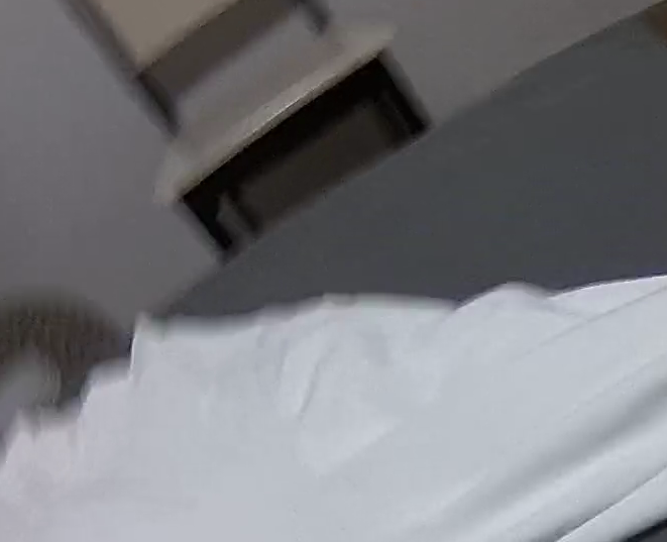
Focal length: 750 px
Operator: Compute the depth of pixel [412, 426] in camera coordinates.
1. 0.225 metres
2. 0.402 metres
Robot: 1. 0.225 metres
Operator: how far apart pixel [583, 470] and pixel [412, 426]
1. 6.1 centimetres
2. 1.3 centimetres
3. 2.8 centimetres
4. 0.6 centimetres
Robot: 1. 6.1 centimetres
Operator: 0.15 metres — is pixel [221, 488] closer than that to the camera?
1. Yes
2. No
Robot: 2. No
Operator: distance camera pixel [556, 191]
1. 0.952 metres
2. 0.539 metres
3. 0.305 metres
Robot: 3. 0.305 metres
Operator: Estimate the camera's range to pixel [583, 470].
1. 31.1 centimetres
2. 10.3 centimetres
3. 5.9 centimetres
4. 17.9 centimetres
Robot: 4. 17.9 centimetres
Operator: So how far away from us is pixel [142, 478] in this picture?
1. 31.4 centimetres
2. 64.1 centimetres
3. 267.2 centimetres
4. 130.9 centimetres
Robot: 1. 31.4 centimetres
